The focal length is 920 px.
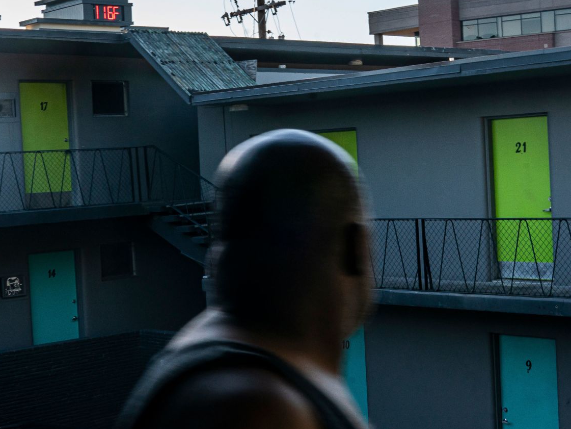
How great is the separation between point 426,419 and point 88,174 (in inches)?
390

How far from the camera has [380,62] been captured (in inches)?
1108

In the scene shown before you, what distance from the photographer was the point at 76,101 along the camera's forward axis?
71.1 feet

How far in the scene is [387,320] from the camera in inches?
675

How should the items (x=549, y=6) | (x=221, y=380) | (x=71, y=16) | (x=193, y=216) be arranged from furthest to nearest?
(x=549, y=6)
(x=71, y=16)
(x=193, y=216)
(x=221, y=380)

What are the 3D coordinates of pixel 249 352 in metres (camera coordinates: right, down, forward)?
(-0.04, 0.15, 0.99)

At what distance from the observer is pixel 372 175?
699 inches

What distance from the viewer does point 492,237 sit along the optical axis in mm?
16178

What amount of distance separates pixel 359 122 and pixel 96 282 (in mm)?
8099

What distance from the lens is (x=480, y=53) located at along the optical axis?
3062cm

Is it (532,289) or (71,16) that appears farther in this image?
(71,16)

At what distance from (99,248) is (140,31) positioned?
531cm

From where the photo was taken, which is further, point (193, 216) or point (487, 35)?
point (487, 35)

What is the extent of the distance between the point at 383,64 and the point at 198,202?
998 centimetres

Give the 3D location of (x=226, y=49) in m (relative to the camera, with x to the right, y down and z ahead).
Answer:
(-1.47, -4.14, 23.15)

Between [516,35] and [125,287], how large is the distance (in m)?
49.8

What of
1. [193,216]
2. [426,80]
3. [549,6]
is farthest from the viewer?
[549,6]

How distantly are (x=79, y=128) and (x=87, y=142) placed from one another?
1.31 feet

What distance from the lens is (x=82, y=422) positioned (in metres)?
20.0

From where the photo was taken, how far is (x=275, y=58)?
25304mm

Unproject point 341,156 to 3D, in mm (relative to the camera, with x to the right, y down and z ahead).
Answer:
(67, -70, 1110)

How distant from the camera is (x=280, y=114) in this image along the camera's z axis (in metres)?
19.3

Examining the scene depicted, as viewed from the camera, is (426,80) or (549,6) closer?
(426,80)
